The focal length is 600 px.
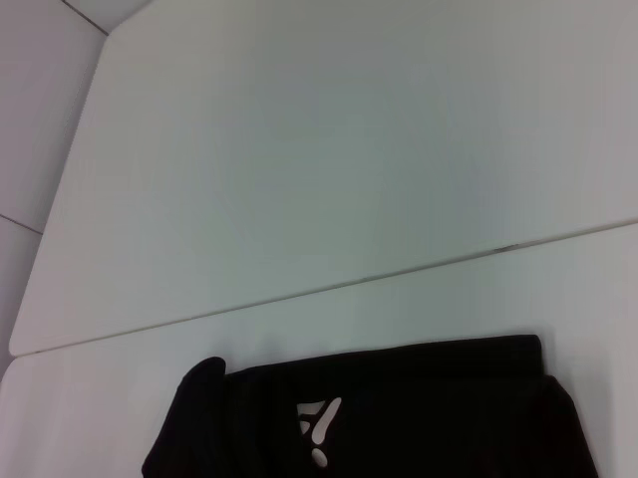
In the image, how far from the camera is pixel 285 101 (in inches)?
25.79

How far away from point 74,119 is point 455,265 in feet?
2.64

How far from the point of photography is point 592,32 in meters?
0.44

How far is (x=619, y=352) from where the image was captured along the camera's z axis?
34.0 cm

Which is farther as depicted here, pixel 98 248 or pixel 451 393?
pixel 98 248

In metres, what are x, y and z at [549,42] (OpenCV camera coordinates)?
(0.170, -0.151, 0.463)

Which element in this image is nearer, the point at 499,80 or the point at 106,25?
the point at 499,80

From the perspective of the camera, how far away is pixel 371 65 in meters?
0.59

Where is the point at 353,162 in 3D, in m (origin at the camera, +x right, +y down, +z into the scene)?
(0.025, -0.071, 0.545)

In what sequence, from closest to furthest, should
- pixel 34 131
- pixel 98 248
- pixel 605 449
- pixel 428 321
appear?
pixel 605 449, pixel 428 321, pixel 98 248, pixel 34 131

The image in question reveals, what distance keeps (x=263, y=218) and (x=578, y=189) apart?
299mm

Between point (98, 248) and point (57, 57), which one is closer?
point (98, 248)

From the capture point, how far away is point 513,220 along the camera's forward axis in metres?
0.42

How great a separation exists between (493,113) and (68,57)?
813 mm

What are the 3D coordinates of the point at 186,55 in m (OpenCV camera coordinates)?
(-0.195, -0.262, 0.857)

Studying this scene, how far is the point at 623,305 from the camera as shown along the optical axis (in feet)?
1.15

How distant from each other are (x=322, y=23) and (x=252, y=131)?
0.471 ft

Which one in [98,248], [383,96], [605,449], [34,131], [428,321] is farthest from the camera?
[34,131]

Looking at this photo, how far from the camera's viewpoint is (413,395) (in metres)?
0.39

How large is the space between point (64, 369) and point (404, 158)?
47.5 centimetres

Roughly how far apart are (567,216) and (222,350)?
12.48 inches

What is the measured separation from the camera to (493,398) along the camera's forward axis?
350 millimetres

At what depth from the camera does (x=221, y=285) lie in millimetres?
591
